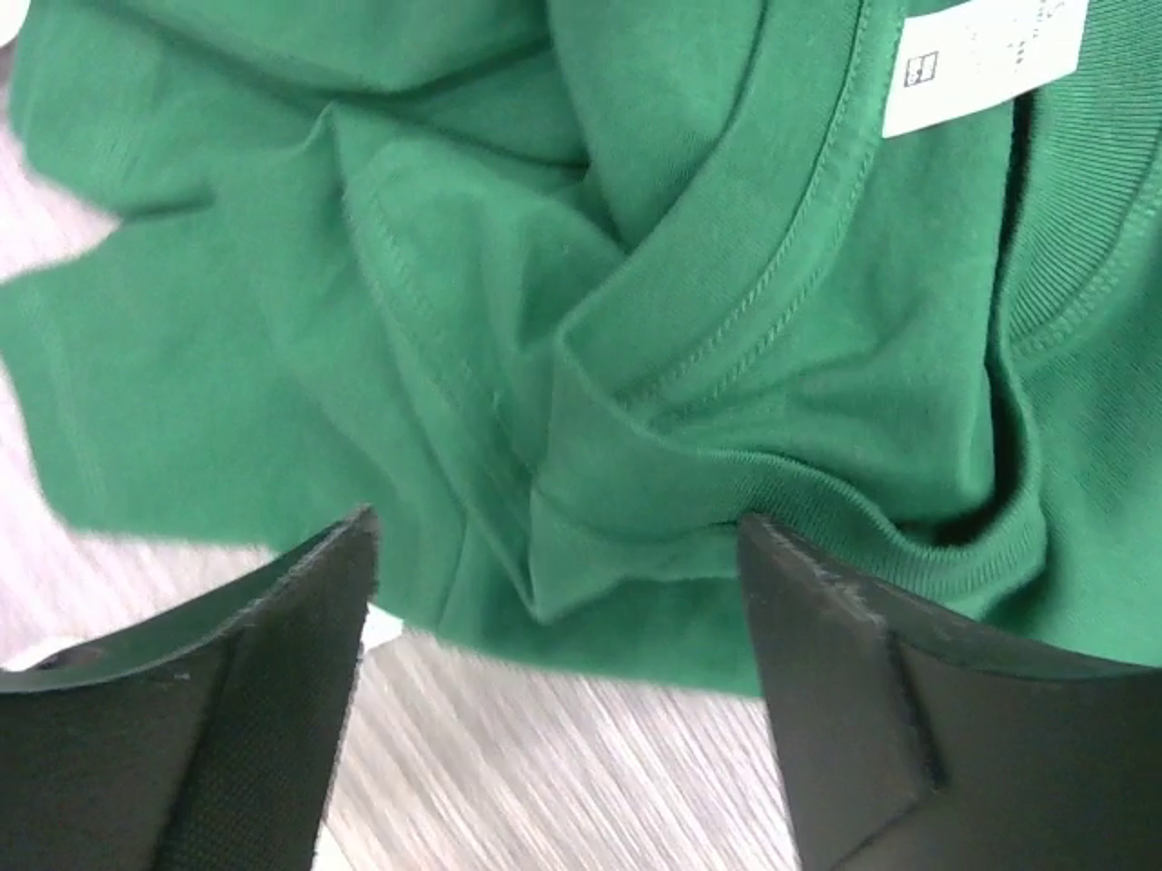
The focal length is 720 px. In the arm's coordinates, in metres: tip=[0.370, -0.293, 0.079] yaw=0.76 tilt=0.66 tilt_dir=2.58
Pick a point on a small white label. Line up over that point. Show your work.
Small white label: pixel (974, 55)
Spot straight below the gripper: (566, 526)
Gap right in the image ≈ 0.072 m
Gap up in the image ≈ 0.090 m
Image right, in the arm's axes = (cos(yaw), sin(yaw)) = (cos(0.76), sin(0.76)) = (0.725, 0.689)
Image up, in the arm's axes = (-sin(yaw), cos(yaw)) = (-0.689, 0.725)
Move = gap right * image right + gap up * image up = 0.072 * (0.725, 0.689) + 0.090 * (-0.689, 0.725) = (-0.010, 0.115) m
Goal = tip + move = (0.370, -0.293) + (-0.010, 0.115) = (0.360, -0.178) m
Length of the move = sqrt((-0.010)^2 + 0.115^2) = 0.115 m
Already lined up (within 0.02 m)? 0.115 >= 0.02, so no
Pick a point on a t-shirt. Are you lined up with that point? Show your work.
T-shirt: pixel (567, 282)
Spot straight below the gripper: (566, 526)
Gap right in the image ≈ -0.001 m
Gap up in the image ≈ 0.049 m
Image right, in the arm's axes = (cos(yaw), sin(yaw)) = (cos(0.76), sin(0.76)) = (0.725, 0.689)
Image up, in the arm's axes = (-sin(yaw), cos(yaw)) = (-0.689, 0.725)
Move = gap right * image right + gap up * image up = -0.001 * (0.725, 0.689) + 0.049 * (-0.689, 0.725) = (-0.034, 0.035) m
Goal = tip + move = (0.370, -0.293) + (-0.034, 0.035) = (0.336, -0.258) m
Length of the move = sqrt((-0.034)^2 + 0.035^2) = 0.049 m
Lined up (within 0.02 m)? 0.049 >= 0.02, so no
